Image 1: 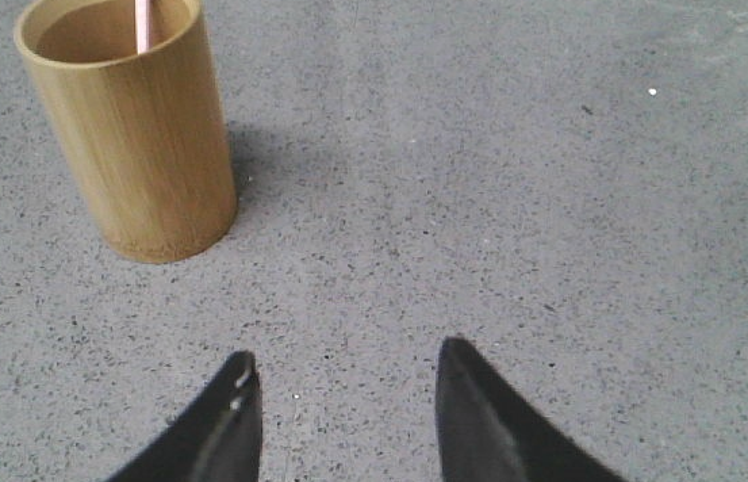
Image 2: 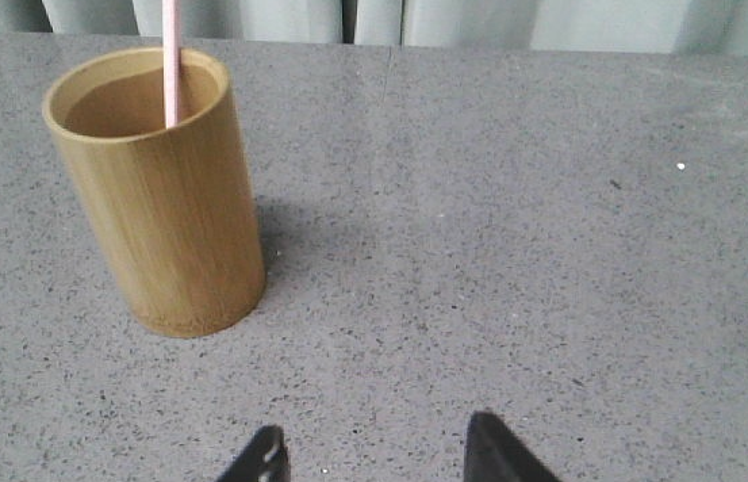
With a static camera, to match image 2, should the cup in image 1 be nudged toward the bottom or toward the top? Toward the bottom.
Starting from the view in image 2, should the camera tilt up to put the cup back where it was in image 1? No.
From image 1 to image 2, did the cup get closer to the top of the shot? No.
